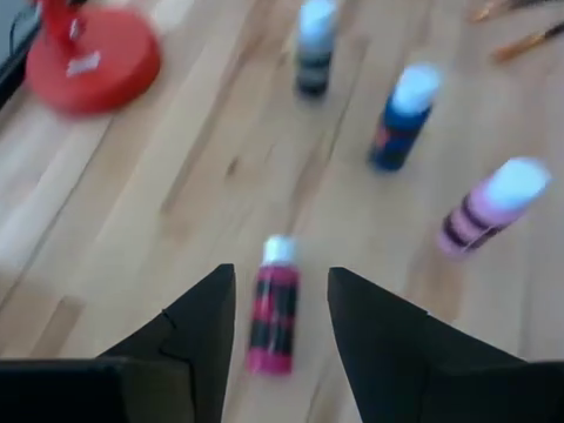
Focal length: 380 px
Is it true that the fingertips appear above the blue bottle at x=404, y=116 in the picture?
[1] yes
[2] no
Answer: [2] no
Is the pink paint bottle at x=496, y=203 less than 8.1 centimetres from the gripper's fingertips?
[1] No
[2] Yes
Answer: [1] No
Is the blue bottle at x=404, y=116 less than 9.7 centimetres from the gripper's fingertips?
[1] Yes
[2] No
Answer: [2] No
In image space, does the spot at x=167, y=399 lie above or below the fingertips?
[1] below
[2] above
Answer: [1] below
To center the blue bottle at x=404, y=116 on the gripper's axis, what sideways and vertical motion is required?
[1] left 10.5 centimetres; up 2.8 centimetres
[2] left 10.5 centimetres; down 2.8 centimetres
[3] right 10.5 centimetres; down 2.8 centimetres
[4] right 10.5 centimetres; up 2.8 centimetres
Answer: [4] right 10.5 centimetres; up 2.8 centimetres
